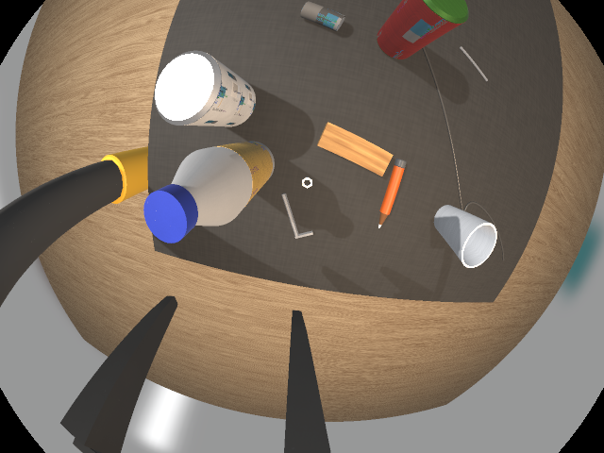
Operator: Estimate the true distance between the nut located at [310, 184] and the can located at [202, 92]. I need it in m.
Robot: The real-world distance between the nut located at [310, 184] and the can located at [202, 92] is approximately 0.175 m.
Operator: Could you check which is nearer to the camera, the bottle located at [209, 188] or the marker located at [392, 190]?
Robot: Between the bottle located at [209, 188] and the marker located at [392, 190], the lens is nearest to the bottle.
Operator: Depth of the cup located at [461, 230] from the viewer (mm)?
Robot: In camera coordinates, the cup located at [461, 230] has a depth of 217 mm.
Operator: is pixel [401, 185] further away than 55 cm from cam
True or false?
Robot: false
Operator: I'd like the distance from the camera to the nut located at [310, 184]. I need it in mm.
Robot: The distance from the camera to the nut located at [310, 184] is 272 mm.
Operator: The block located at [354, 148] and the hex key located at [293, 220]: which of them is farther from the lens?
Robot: Ranking the block located at [354, 148] and the hex key located at [293, 220] by depth, the farther comes out as the hex key.
